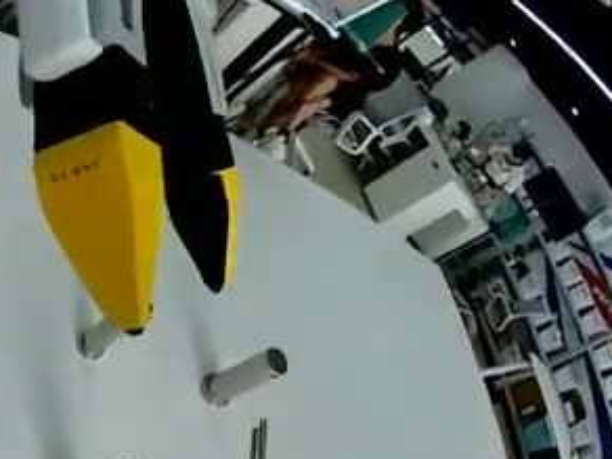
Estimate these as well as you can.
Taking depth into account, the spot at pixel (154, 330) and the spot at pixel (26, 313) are 0.094m apart.
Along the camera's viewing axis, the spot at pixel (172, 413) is 0.259m out.
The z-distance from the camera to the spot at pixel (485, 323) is 4.306m.
